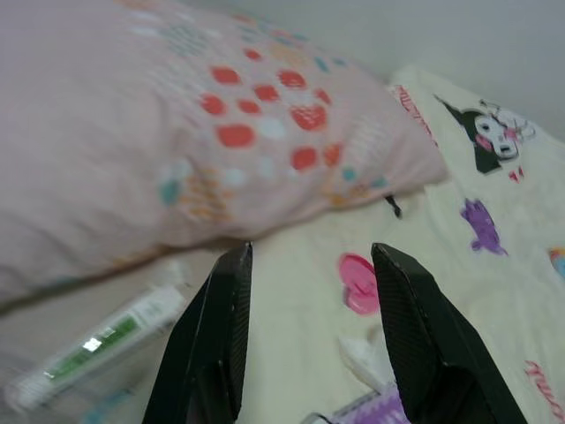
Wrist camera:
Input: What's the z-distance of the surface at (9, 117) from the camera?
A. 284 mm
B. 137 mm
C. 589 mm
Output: A
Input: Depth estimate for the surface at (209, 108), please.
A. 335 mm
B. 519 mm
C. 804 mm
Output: A
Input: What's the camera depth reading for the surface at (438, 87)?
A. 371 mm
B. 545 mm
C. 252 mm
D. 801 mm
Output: D
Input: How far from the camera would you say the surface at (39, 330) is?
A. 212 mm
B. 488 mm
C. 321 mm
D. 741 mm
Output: C
